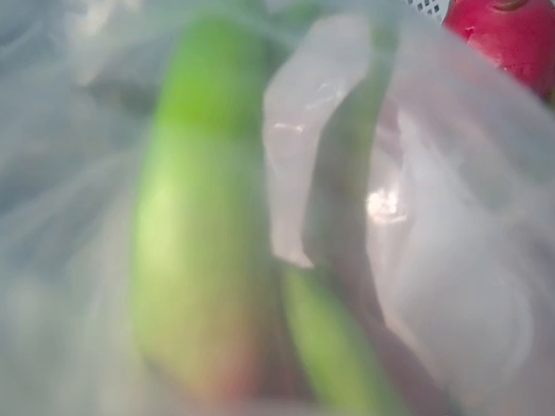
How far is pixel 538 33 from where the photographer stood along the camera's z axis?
9.58 inches

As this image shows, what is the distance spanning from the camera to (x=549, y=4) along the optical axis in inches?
9.80

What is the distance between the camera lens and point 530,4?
0.802 feet

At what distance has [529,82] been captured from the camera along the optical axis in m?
0.249
